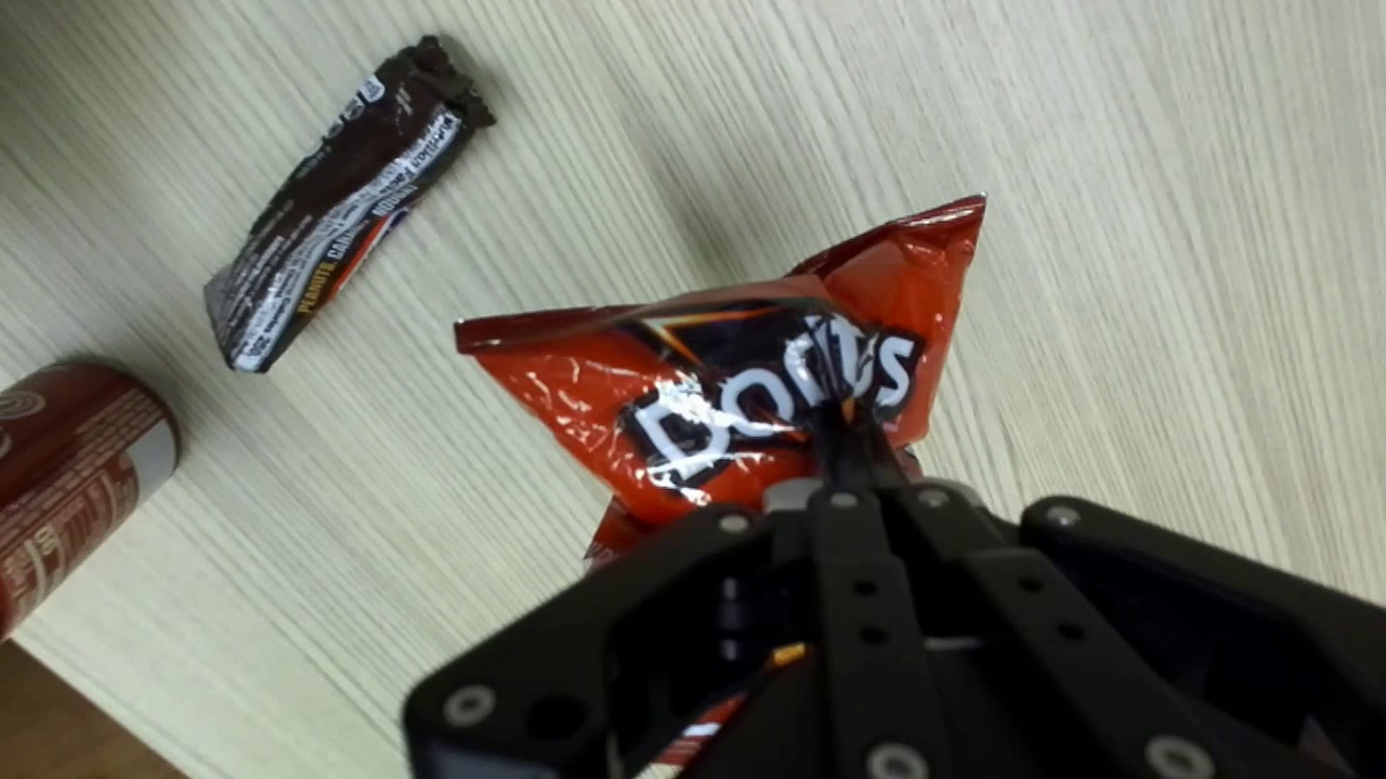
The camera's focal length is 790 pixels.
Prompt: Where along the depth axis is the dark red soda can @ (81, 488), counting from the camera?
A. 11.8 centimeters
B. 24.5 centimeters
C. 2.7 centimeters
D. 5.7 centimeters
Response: B.

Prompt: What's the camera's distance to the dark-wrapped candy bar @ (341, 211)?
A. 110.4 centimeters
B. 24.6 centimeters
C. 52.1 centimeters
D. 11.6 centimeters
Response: B.

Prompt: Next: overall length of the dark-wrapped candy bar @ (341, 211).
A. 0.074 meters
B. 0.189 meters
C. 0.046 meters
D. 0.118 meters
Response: D.

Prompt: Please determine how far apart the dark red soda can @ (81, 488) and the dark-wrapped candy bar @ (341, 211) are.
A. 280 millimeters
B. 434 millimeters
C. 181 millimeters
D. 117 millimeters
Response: D.

